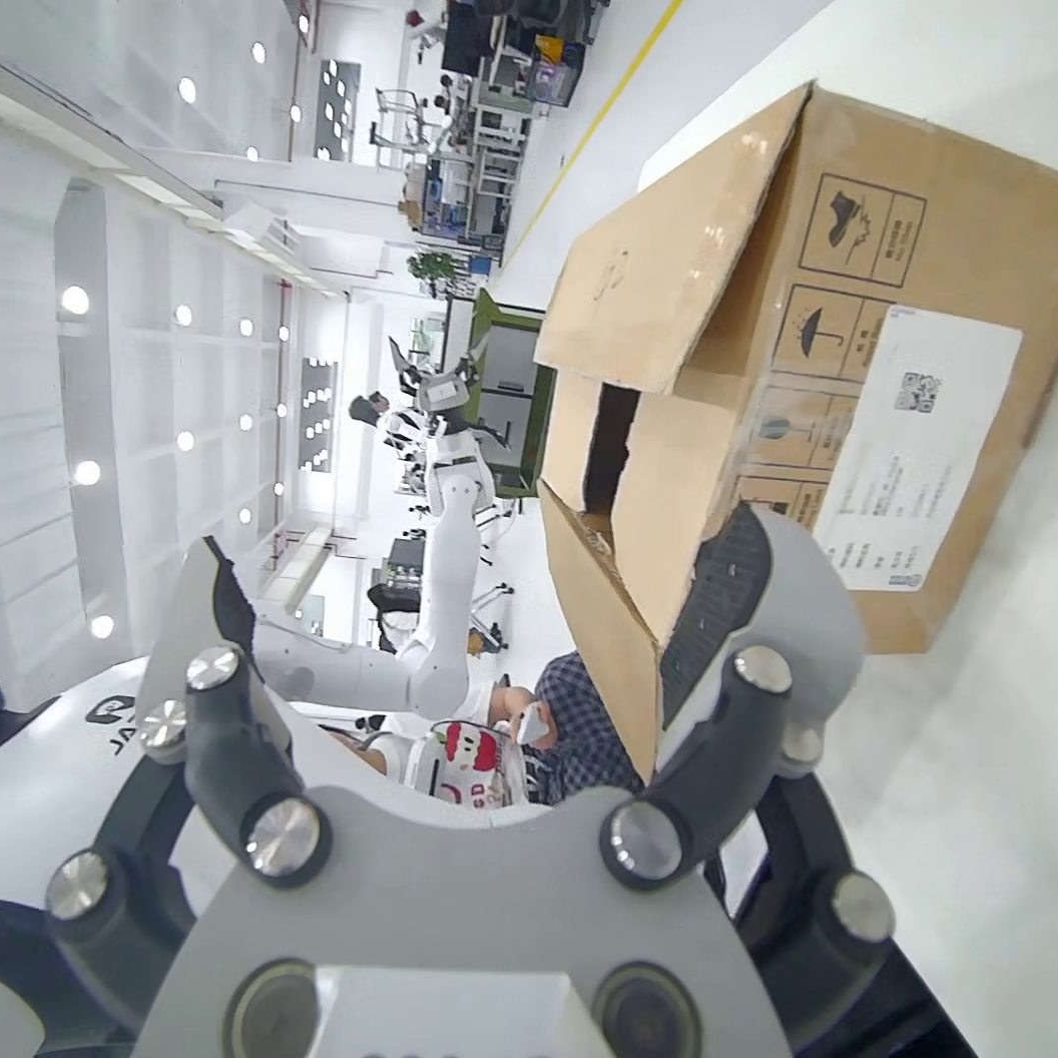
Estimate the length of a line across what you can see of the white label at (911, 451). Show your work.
True size ≈ 13.0 cm
Endpoints: (865, 589), (958, 316)
Size in the image = √((958 - 865)² + (589 - 316)²) = 288 px
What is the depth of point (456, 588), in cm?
74.3
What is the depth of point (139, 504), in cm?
482.8
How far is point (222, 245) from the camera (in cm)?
561.1
